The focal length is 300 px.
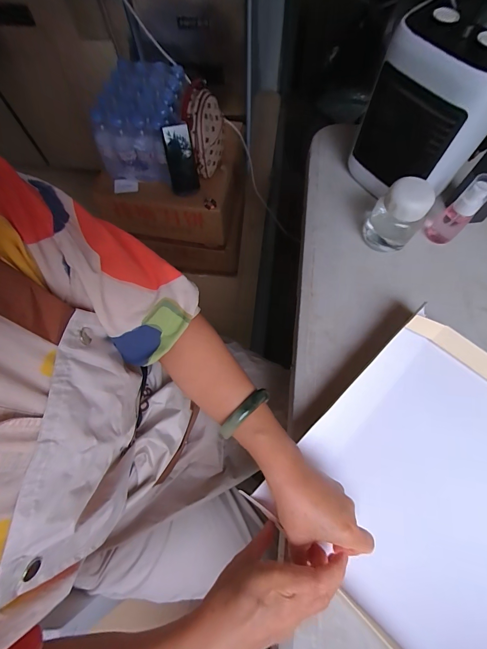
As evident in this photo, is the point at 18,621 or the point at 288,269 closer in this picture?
the point at 18,621

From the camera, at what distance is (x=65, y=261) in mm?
235

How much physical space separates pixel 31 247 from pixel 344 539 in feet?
1.211

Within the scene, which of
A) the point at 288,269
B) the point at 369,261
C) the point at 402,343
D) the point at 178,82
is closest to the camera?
the point at 402,343

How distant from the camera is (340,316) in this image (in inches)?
18.28

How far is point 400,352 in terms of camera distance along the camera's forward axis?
416 mm

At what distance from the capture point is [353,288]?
0.484m

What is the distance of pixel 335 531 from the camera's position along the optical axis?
0.291 metres

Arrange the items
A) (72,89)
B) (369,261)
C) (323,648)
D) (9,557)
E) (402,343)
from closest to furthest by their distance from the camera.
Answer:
1. (9,557)
2. (323,648)
3. (402,343)
4. (369,261)
5. (72,89)

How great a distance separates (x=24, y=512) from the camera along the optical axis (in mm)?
215

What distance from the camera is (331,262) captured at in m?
0.506

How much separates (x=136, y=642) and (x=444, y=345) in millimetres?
479

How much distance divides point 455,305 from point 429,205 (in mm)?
159

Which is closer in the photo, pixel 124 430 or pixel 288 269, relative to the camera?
pixel 124 430

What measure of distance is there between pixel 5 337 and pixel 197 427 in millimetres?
354

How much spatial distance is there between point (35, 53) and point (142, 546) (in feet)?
4.765

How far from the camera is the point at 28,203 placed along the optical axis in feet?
0.701

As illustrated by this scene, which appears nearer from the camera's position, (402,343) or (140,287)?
(140,287)

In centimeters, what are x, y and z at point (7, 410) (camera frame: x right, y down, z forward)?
(-15.9, 5.8, 20.5)

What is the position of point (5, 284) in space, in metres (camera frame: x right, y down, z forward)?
(-0.158, -0.027, 0.202)

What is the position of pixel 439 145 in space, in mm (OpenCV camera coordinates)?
(274, -250, 425)

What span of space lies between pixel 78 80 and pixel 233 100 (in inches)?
21.28

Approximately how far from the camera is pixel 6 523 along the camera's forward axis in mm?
208
